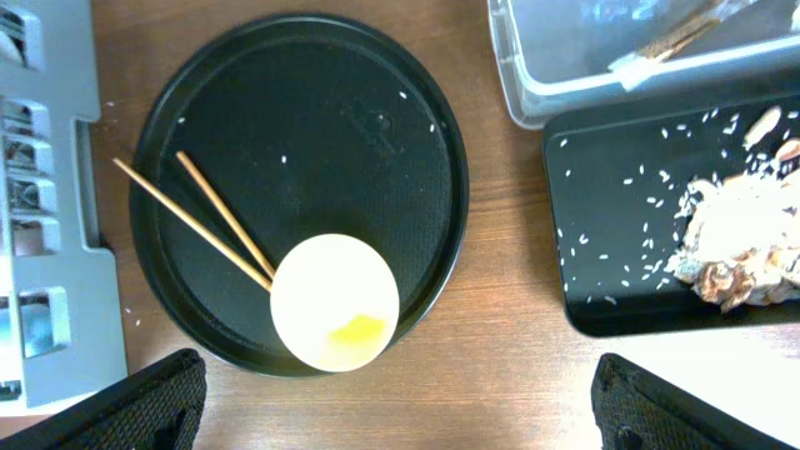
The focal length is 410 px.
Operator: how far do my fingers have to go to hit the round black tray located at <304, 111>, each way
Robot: 9.8 centimetres left, 0.3 centimetres up and 35.6 centimetres forward, gripper frame.
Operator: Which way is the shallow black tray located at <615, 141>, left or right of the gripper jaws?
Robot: For the shallow black tray located at <615, 141>, it's right.
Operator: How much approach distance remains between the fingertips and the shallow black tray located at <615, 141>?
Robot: About 28.6 centimetres, forward only.
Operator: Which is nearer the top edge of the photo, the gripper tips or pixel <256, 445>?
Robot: The gripper tips are nearer the top of the photo than pixel <256, 445>.
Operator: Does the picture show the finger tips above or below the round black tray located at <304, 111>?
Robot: The finger tips appear below the round black tray located at <304, 111> in the picture.
